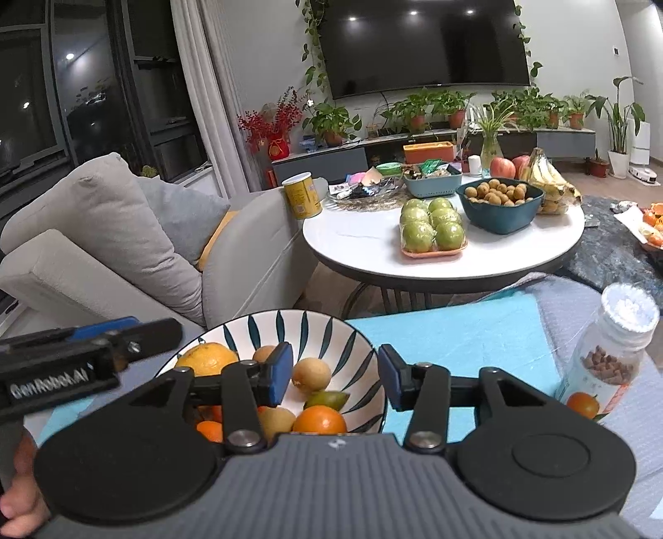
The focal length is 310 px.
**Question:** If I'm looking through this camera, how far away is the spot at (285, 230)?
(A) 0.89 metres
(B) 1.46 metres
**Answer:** A

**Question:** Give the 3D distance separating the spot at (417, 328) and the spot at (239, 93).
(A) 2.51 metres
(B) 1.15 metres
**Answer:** A

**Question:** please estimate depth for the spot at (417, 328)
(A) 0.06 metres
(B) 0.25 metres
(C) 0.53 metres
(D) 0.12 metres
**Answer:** B

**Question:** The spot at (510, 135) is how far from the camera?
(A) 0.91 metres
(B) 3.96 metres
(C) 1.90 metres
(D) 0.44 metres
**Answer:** C

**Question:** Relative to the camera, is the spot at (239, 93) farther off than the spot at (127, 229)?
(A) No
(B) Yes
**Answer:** B

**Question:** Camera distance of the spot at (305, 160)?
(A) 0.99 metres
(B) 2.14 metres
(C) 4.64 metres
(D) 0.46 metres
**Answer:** B

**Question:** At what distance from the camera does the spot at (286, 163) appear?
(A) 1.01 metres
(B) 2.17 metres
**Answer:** B

